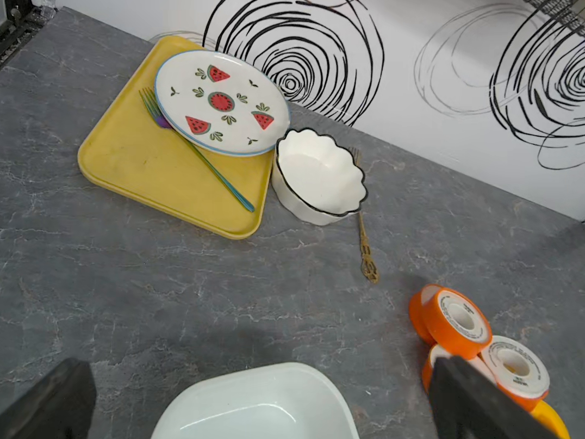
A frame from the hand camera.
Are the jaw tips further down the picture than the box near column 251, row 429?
no
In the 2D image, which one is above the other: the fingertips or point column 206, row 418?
the fingertips
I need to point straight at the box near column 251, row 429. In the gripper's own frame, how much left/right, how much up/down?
0.8cm to the left, 25.2cm down
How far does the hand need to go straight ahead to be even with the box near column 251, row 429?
12.7cm
